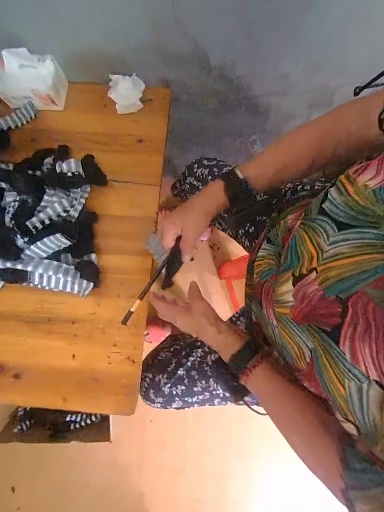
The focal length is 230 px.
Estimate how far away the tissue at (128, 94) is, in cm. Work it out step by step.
Endpoints: (126, 75), (126, 114)
True size ~ 9.4 cm
Apparent size = 114 - 75 = 39 px
Depth = focal length * true size / apparent size = 230 * 9.4 / 39 = 55.4 cm
